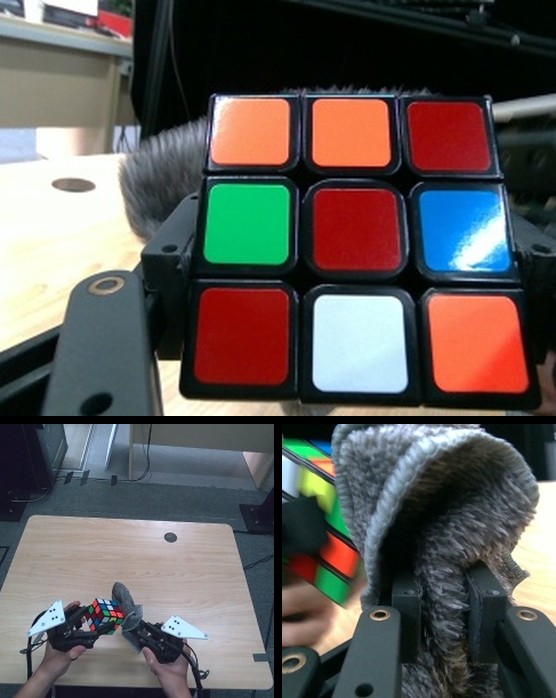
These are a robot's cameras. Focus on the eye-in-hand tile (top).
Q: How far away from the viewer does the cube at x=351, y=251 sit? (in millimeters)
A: It's about 76 mm away.
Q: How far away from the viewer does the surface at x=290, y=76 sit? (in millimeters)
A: It's about 1280 mm away.
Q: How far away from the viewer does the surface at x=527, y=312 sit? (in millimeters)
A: It's about 68 mm away.
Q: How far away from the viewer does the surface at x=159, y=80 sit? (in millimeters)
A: It's about 1456 mm away.
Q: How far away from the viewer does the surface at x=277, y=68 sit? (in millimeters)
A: It's about 1303 mm away.
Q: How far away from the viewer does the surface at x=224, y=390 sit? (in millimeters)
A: It's about 72 mm away.
